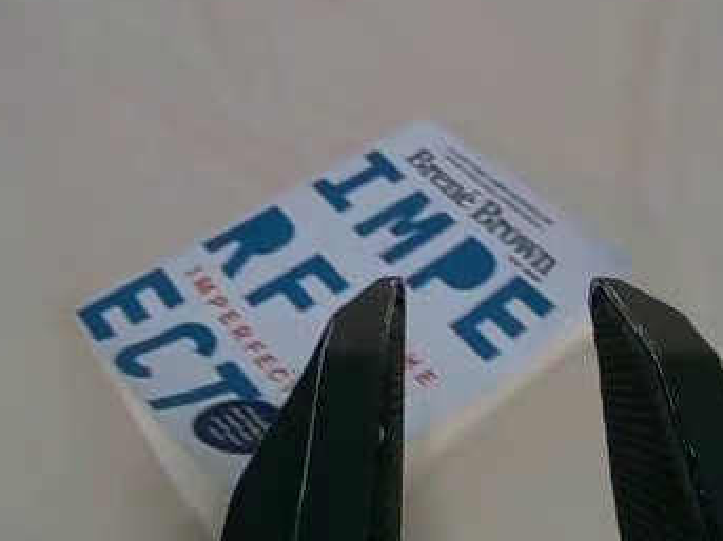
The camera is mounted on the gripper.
(1) Is the camera closer to the spot at pixel x=302, y=537 than to the book at x=359, y=266?
A. No
B. Yes
Solution: B.
(2) how far is it the book at x=359, y=266 to the spot at pixel x=302, y=537
A. 0.321 m
B. 0.568 m
Solution: A.
(3) Distance between the spot at pixel x=669, y=481 and the spot at pixel x=121, y=497 please
A. 0.146 m
B. 0.317 m
Solution: B.
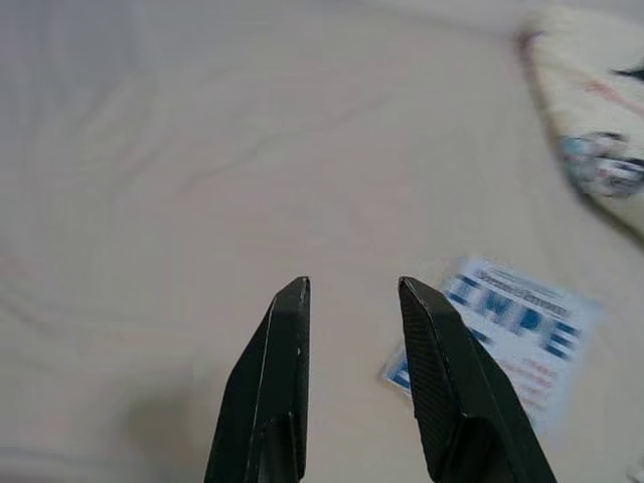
(4) Is the camera closer to the white booklet at x=508, y=327 than to the spot at pixel x=507, y=236?
A. No
B. Yes
Solution: B.
(5) how far is it the white booklet at x=508, y=327 to the spot at pixel x=370, y=195
A. 0.226 m
B. 0.131 m
C. 0.390 m
D. 0.673 m
Solution: A.
(6) Distance between the spot at pixel x=149, y=140 and the spot at pixel x=516, y=211 please
A. 0.261 m
B. 0.499 m
C. 1.829 m
D. 0.955 m
Solution: B.
